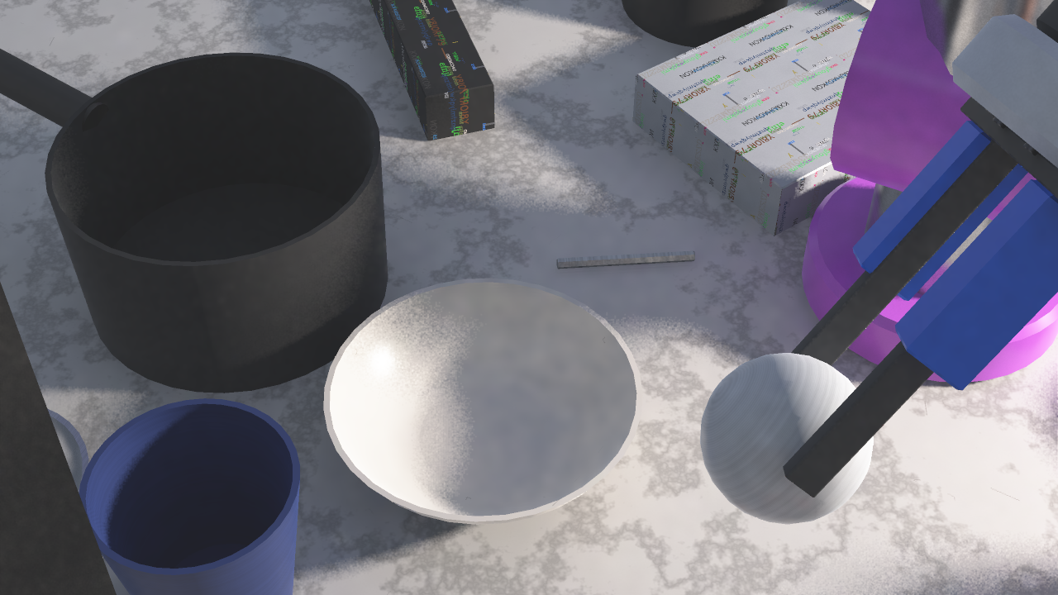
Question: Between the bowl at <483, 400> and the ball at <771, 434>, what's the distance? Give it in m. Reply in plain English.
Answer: I get 0.315 metres.

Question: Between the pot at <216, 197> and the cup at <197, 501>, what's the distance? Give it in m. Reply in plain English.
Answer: I get 0.246 metres.

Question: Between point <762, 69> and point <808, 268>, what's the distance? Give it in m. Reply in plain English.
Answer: I get 0.159 metres.

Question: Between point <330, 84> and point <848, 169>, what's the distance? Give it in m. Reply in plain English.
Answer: I get 0.282 metres.

